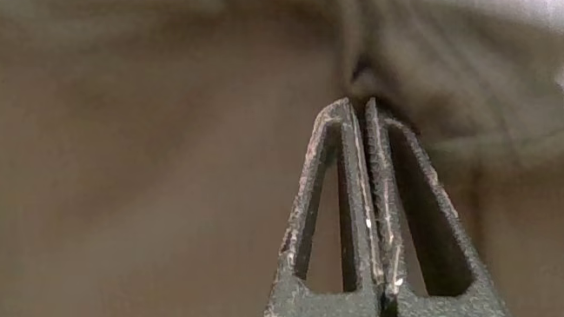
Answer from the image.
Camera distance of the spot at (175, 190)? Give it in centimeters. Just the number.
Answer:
15.7
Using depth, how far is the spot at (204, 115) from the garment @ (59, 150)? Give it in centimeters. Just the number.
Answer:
4.6
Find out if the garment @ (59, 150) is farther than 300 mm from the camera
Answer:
no
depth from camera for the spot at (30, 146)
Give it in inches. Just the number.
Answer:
6.6
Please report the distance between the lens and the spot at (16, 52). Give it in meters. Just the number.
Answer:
0.162
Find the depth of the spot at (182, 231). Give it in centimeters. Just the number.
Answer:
15.7
